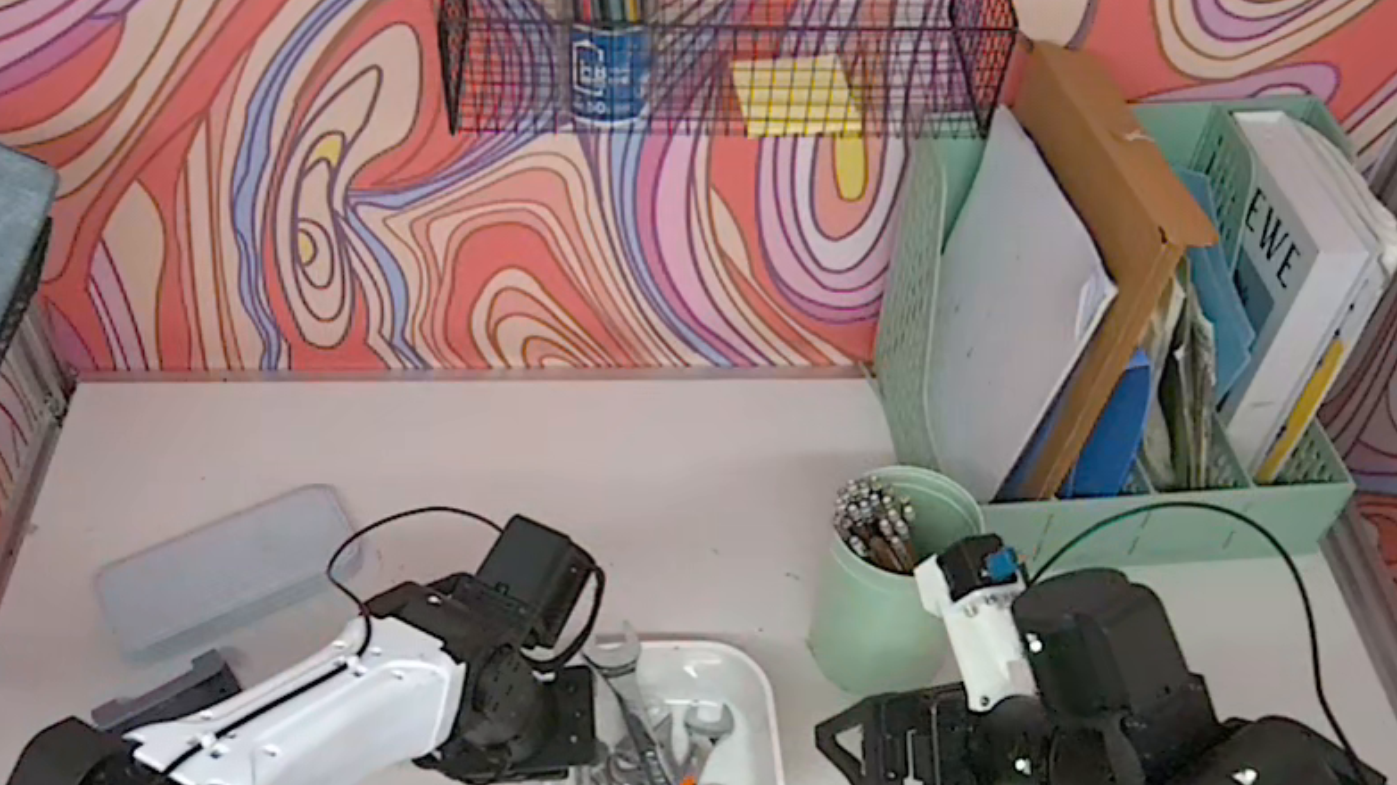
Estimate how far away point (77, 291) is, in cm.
119.0
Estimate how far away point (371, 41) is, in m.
1.014
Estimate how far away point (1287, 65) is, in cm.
103.0
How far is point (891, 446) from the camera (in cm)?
117.2
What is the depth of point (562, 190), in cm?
111.9
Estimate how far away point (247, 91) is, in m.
1.046
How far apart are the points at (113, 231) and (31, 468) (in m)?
0.241
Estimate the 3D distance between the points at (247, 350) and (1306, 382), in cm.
91.9
